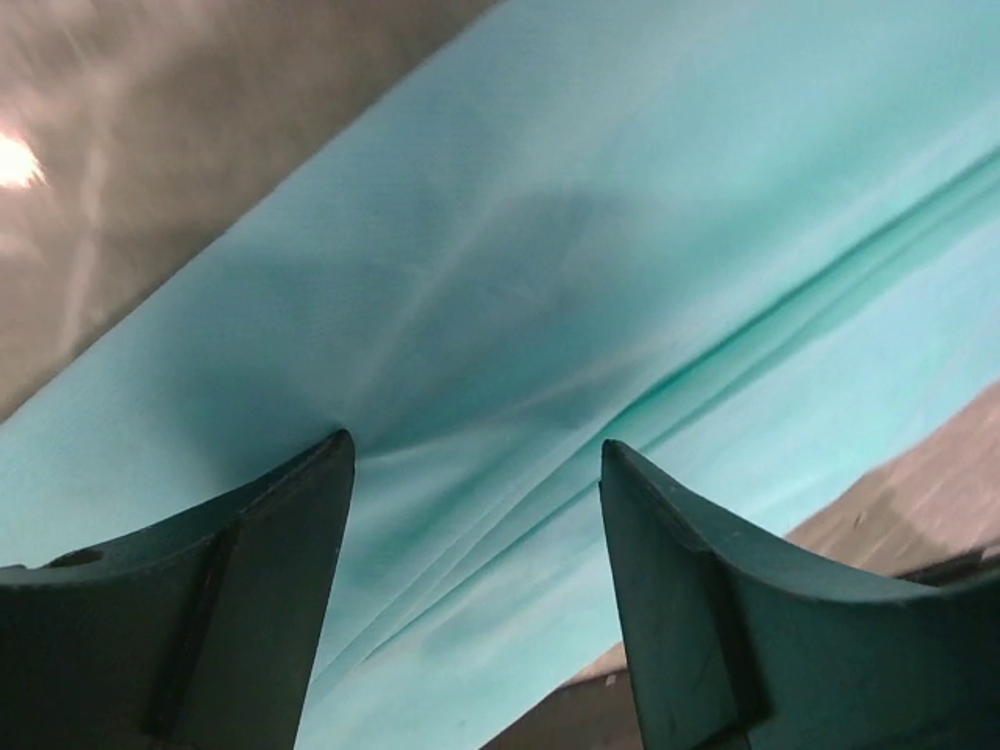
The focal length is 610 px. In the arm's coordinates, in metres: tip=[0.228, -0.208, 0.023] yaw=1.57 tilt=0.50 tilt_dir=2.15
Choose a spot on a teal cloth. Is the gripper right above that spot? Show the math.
Teal cloth: at (692, 233)
Where the gripper would land: (457, 424)
Error right in the picture ≈ 0.066 m
Error up in the picture ≈ 0.041 m
Picture right, in the arm's axes = (cos(yaw), sin(yaw)) = (cos(1.57), sin(1.57)) = (0.001, 1.000)
Picture up, in the arm's axes = (-sin(yaw), cos(yaw)) = (-1.000, 0.001)
Move = error right × picture right + error up × picture up = 0.066 × (0.001, 1.000) + 0.041 × (-1.000, 0.001) = (-0.041, 0.066) m
Goal = tip + move = (0.228, -0.208) + (-0.041, 0.066) = (0.187, -0.142) m
Length of the move = √((-0.041)² + 0.066²) = 0.078 m
Lined up (within 0.02 m)? 0.078 ≥ 0.02, so no
